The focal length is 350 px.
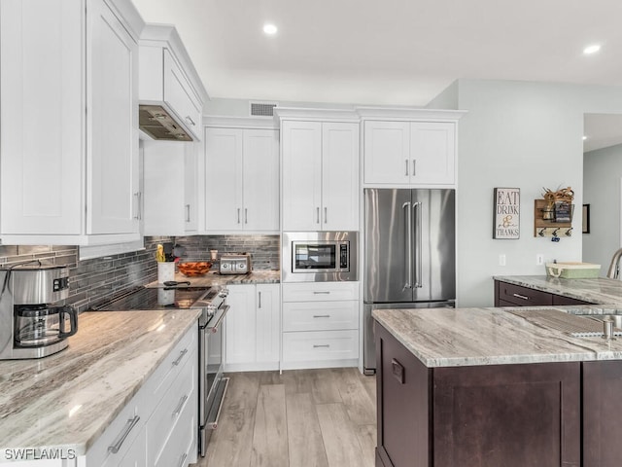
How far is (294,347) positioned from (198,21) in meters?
2.85

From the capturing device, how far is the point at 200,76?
3451 millimetres

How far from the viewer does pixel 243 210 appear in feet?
11.9

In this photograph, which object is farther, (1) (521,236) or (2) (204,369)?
(1) (521,236)

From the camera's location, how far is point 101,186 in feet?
4.73

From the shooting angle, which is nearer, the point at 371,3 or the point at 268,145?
the point at 371,3

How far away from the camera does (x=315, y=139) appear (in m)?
3.37

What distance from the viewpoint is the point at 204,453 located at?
7.08 ft

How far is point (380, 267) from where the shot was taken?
11.0ft

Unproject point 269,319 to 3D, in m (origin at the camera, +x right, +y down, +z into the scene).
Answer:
(-0.40, 0.83, 3.39)

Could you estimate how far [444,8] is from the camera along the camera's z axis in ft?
7.89

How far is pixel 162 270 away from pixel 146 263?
20 centimetres

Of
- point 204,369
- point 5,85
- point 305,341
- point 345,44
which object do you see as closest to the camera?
point 5,85

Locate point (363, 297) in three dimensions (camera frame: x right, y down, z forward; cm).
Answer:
(51, 61, 339)

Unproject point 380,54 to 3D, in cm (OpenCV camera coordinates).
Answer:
(61, -155, 306)

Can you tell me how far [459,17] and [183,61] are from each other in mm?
1956

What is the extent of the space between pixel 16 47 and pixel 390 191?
2.77 m

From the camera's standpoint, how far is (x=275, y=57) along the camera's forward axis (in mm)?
3098

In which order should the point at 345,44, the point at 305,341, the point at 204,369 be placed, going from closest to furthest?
the point at 204,369
the point at 345,44
the point at 305,341

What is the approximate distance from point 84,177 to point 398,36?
98.4 inches

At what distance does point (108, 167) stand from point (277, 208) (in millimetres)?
2215

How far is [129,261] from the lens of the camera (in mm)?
2797

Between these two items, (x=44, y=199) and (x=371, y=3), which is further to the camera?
(x=371, y=3)
